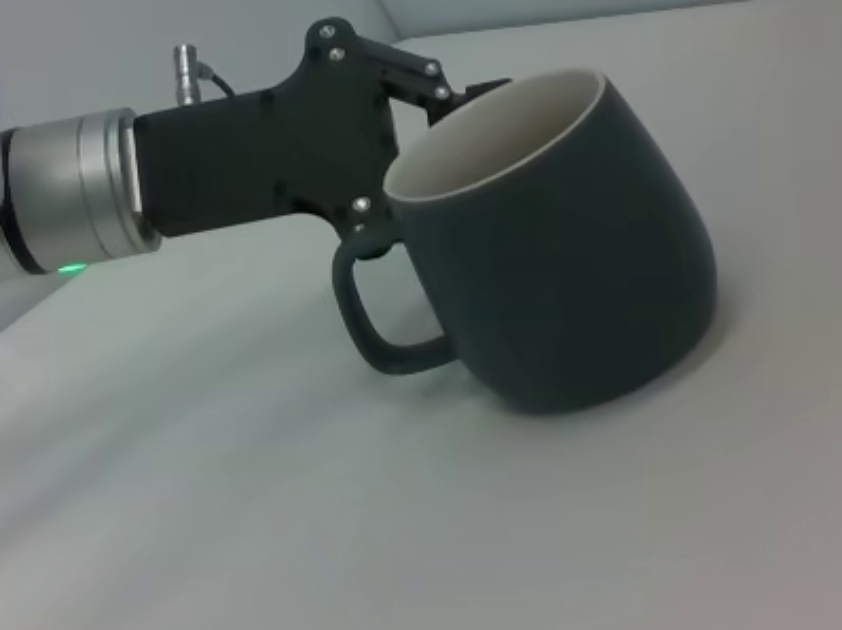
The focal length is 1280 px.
In which horizontal direction must the cup at (557, 242) be translated to be centred in the frame? left
relative to the cup at (557, 242), is the handle at (394, 358) left or right in the picture? left
Can you tell me if the cup at (557, 242) is narrow enough for a gripper that opens to 8 inches? Yes or no? yes
As seen in the frame, should the cup at (557, 242) be carried up or down to reach the handle at (394, 358)? down
